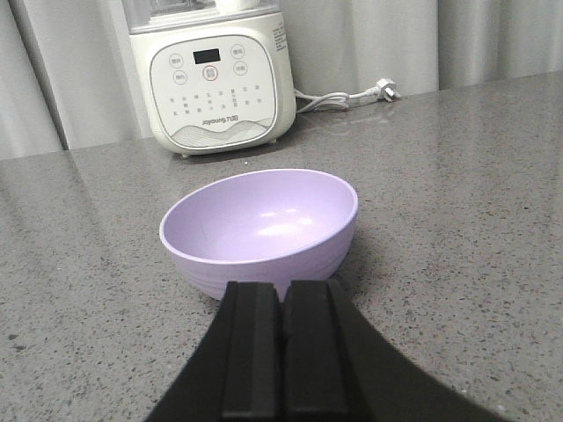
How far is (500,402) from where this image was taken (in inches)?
8.02

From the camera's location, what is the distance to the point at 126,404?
0.768 ft

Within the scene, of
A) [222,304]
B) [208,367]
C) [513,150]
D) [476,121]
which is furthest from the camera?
[476,121]

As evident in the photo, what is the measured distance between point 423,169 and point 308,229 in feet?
0.61

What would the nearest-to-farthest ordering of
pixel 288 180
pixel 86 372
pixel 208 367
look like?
pixel 208 367
pixel 86 372
pixel 288 180

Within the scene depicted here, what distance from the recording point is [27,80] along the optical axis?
69.3 centimetres

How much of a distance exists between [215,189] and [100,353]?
13.8 centimetres

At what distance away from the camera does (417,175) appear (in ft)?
1.45

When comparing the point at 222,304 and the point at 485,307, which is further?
the point at 485,307

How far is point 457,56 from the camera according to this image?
737mm

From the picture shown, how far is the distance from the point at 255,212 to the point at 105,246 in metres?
0.15

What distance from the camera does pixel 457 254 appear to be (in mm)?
313

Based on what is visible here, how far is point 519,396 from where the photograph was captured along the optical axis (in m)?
0.20

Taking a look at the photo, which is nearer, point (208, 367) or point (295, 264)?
point (208, 367)

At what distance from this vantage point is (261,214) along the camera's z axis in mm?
348

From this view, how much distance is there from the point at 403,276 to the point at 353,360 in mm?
233

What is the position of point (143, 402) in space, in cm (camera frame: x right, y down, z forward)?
(-7.5, 11.0, 23.3)

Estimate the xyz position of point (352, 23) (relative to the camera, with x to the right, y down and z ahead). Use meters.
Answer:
(0.109, -0.278, 0.706)

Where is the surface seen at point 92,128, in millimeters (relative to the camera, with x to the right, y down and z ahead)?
(-318, -112, 728)

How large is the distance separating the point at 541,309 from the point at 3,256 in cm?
44.4

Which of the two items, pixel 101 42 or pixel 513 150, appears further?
pixel 101 42

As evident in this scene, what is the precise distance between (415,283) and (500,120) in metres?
0.36

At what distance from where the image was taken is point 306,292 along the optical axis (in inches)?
4.04
